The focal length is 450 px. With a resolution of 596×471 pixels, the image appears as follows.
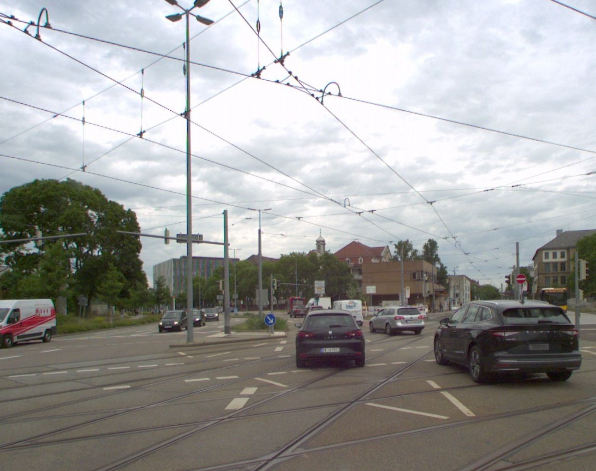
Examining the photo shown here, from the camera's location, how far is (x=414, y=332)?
23049 mm

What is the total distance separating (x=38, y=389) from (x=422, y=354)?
9.55m

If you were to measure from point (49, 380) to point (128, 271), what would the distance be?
61.8 metres

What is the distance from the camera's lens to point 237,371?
1044 centimetres

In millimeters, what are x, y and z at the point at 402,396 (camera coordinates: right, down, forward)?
(1737, 2596, 6957)

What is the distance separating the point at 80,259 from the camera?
74.6 m

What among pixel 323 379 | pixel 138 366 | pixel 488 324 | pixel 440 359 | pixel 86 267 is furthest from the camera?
pixel 86 267

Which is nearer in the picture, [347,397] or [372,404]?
[372,404]

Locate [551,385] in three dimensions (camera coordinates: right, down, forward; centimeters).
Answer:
(452, 261, 732)

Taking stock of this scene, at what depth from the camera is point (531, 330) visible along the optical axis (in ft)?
22.5

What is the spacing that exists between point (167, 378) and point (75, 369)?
3.53 meters

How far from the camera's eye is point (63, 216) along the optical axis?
6175 centimetres

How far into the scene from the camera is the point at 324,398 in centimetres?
696

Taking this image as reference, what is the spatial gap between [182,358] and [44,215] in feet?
190

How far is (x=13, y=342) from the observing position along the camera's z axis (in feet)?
76.3

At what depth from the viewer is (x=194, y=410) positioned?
21.0 feet

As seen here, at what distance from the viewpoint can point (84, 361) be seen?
13.8 metres

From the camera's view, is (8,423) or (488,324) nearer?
(8,423)

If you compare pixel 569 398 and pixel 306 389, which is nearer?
pixel 569 398

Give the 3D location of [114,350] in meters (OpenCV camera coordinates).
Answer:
(-7.21, 4.56, 17.94)

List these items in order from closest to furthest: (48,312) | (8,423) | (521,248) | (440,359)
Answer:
1. (8,423)
2. (440,359)
3. (48,312)
4. (521,248)

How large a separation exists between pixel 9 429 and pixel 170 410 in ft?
6.50

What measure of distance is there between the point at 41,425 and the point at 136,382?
11.2 ft
